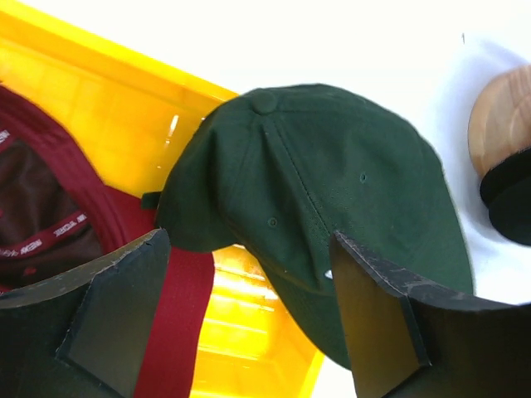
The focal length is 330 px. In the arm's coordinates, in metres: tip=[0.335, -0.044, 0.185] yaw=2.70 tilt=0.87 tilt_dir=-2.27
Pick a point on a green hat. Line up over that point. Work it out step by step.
Green hat: pixel (288, 166)
Where the gripper would land: (222, 223)
Offset right in the image ≈ 0.035 m
Offset up in the image ≈ 0.035 m
Image right, in the arm's axes = (cos(yaw), sin(yaw)) = (cos(2.70), sin(2.70)) = (-0.904, 0.427)
Image up, in the arm's axes = (-sin(yaw), cos(yaw)) = (-0.427, -0.904)
Move = offset right · image right + offset up · image up = 0.035 · (-0.904, 0.427) + 0.035 · (-0.427, -0.904) = (-0.047, -0.017) m
New position = tip + move = (0.335, -0.044) + (-0.047, -0.017) = (0.288, -0.061) m
Distance to move = √((-0.047)² + (-0.017)²) = 0.050 m
Lined up before the move (within 0.02 m)? 0.050 ≥ 0.02, so no
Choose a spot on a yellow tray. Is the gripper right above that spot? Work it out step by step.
Yellow tray: pixel (131, 108)
Where the gripper would land: (222, 223)
Offset right in the image ≈ -0.063 m
Offset up in the image ≈ 0.092 m
Image right, in the arm's axes = (cos(yaw), sin(yaw)) = (cos(2.70), sin(2.70)) = (-0.904, 0.427)
Image up, in the arm's axes = (-sin(yaw), cos(yaw)) = (-0.427, -0.904)
Move = offset right · image right + offset up · image up = -0.063 · (-0.904, 0.427) + 0.092 · (-0.427, -0.904) = (0.018, -0.110) m
New position = tip + move = (0.335, -0.044) + (0.018, -0.110) = (0.353, -0.154) m
Distance to move = √(0.018² + (-0.110)²) = 0.111 m
Lined up (within 0.02 m)? 0.111 ≥ 0.02, so no
